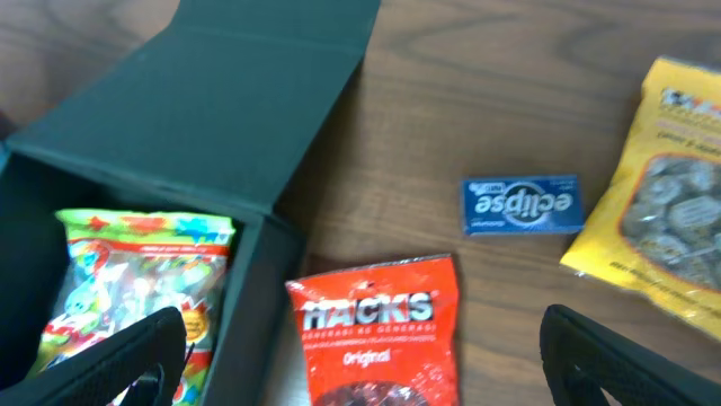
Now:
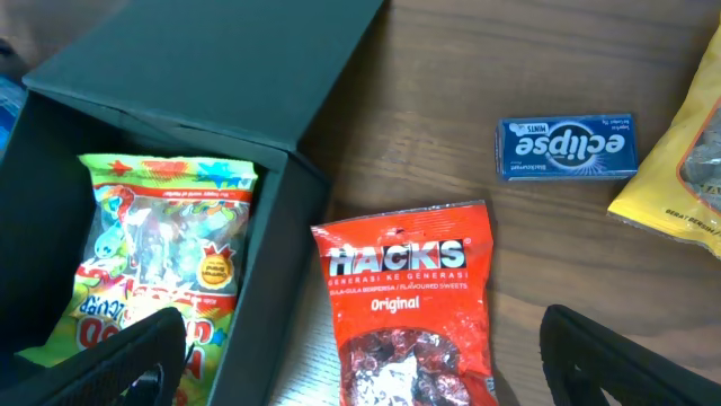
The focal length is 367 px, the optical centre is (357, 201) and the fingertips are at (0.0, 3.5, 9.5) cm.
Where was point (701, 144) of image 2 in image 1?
[635, 203]
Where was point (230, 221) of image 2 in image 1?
[207, 276]
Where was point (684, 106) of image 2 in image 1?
[619, 169]
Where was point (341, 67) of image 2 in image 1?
[316, 133]
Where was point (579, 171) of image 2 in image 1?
[533, 227]
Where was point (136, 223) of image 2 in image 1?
[112, 279]
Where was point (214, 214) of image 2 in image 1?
[191, 269]
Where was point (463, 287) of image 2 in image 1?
[431, 339]
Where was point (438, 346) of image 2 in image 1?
[408, 399]
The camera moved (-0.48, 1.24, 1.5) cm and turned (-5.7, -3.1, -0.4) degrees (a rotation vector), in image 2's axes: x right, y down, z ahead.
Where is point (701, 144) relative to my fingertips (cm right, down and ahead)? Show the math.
In image 1: (635, 203)
Lens distortion: small
Without the rotation = (635, 203) rotated by (5.7, 3.1, 0.4) degrees = (669, 168)
Parallax in x = 669 - 701 = -32 px
Pixels from centre = 669 - 357 = 312 px
Depth = (focal length × move right - pixels from centre × move ahead) / parallax = (367 × (-0.48) - 312 × 1.5) / (-32) = (-176.16 - 468) / (-32) = -644.16 / (-32) = 20.1 cm
Right of the camera ≈ 19.1 cm
Down from the camera ≈ -3.1 cm
From the fingertips = (right, down, depth) - fingertips = (19.1, -3.1, 20.1) - (0.0, 3.5, 9.5) = (19.1, -6.6, 10.6) cm
Between the fingers? no
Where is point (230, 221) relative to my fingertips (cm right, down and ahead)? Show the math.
In image 1: (207, 276)
Lens distortion: small
Without the rotation = (207, 276) rotated by (5.7, 3.1, 0.4) degrees = (231, 237)
Parallax in y = 237 - 221 = 16 px
Pixels from centre = 237 - 201 = 36 px
Depth = (focal length × move down - pixels from centre × move ahead) / parallax = (367 × 1.24 - 36 × 1.5) / 16 = (455.08 - 54) / 16 = 401.08 / 16 = 25.1 cm
Right of the camera = (x - centre x) × depth / focal length = (230 - 357) × 25.1 / 367 = -8.7 cm
Down from the camera = (y - centre y) × depth / focal length = (221 - 201) × 25.1 / 367 = 1.4 cm
From the fingertips = (right, down, depth) - fingertips = (-8.7, 1.4, 25.1) - (0.0, 3.5, 9.5) = (-8.7, -2.1, 15.6) cm
Between the fingers? no
